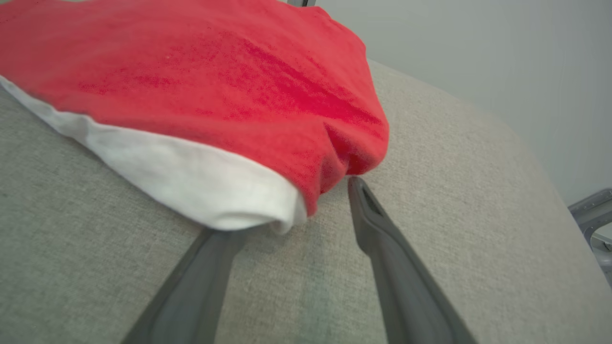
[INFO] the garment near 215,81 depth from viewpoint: 11cm
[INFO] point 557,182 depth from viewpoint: 65cm
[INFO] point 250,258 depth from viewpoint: 11cm
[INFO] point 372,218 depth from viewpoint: 8cm
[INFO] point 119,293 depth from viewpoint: 9cm
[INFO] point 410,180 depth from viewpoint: 18cm
